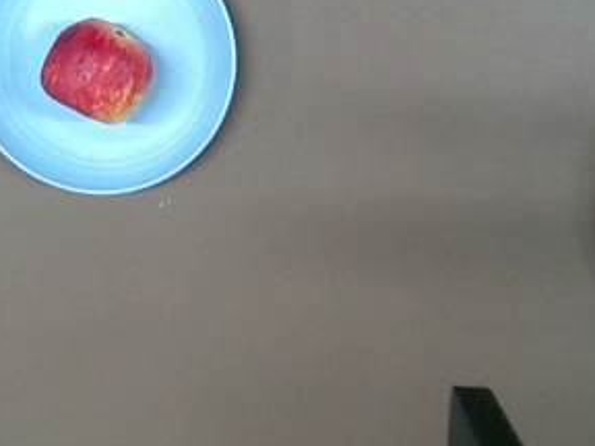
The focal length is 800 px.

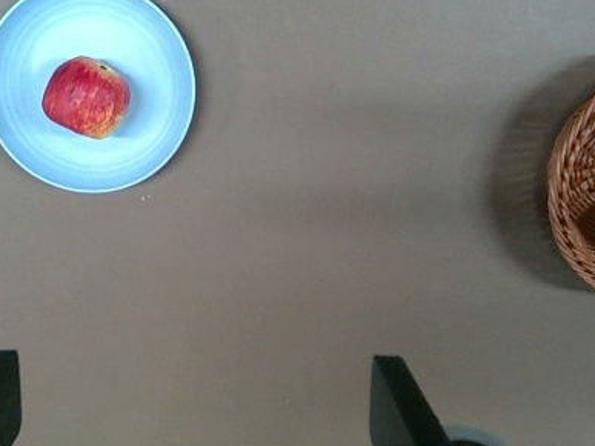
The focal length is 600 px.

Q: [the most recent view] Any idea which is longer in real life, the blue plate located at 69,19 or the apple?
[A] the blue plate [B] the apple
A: A
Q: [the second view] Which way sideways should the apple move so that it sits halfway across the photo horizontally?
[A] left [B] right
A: B
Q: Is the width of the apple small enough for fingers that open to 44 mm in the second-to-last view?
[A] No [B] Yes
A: A
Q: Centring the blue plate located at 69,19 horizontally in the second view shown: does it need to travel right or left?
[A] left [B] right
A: B
